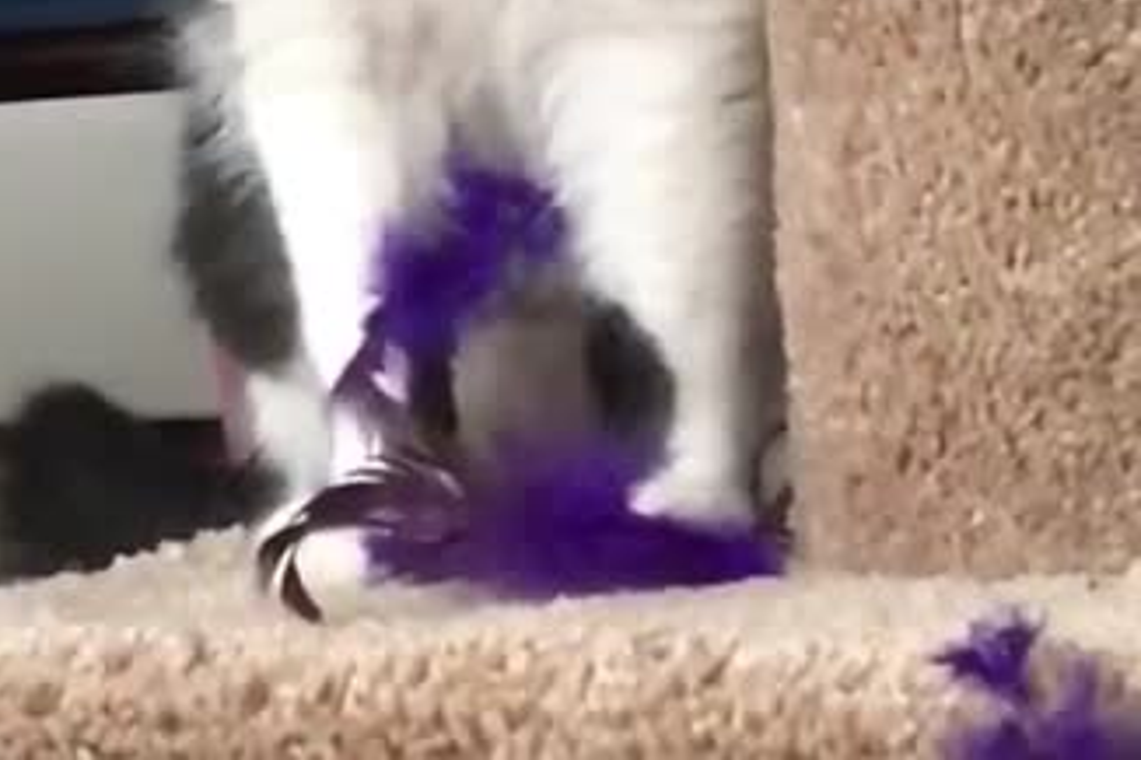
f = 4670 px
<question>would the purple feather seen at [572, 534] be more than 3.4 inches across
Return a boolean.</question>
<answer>false</answer>
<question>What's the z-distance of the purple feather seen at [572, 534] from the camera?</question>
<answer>About 1.178 metres from the camera.</answer>
